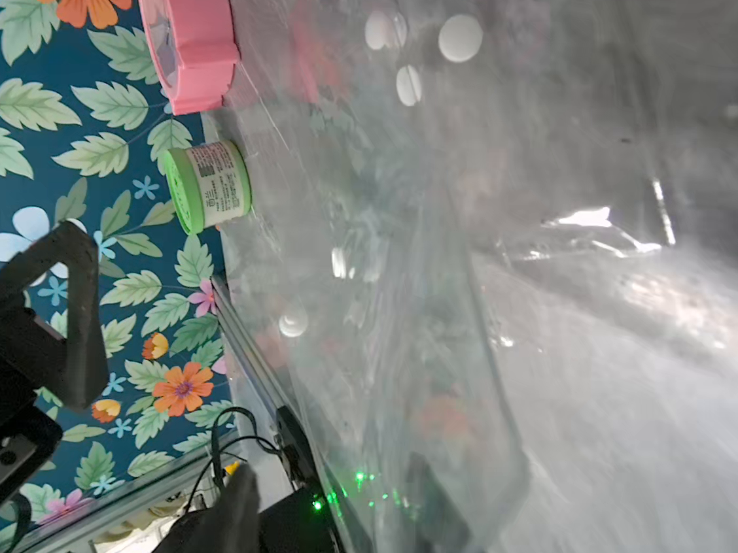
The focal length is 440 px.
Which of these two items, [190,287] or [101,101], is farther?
[190,287]

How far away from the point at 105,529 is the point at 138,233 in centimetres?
42.8

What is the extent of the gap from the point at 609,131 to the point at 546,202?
0.03 m

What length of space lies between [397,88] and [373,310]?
11.0cm

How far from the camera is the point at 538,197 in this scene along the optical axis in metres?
0.14

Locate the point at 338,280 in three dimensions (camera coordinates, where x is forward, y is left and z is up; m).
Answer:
(0.265, 0.019, -0.001)

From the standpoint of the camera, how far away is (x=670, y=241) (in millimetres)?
114

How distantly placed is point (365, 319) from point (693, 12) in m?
0.19

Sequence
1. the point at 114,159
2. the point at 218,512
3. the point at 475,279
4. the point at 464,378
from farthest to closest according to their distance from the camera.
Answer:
the point at 114,159
the point at 464,378
the point at 475,279
the point at 218,512

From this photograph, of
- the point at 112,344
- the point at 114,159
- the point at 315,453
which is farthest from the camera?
the point at 112,344

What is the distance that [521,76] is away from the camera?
0.425 feet

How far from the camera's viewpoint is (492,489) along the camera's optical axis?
0.20 m

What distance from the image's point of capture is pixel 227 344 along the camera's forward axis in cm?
60.9

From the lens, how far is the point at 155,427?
2.150ft

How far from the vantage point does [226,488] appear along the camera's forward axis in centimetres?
8.6

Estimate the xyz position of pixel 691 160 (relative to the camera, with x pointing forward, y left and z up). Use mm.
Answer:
(105, -71, 25)

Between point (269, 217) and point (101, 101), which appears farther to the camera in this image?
point (101, 101)

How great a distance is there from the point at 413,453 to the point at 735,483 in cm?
15.2

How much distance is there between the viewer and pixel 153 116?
459 millimetres

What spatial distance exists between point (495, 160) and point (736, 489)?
9.9cm

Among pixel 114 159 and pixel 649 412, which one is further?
pixel 114 159

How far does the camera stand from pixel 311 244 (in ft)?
0.92

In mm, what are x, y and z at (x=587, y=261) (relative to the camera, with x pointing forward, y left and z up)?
(133, -61, 5)
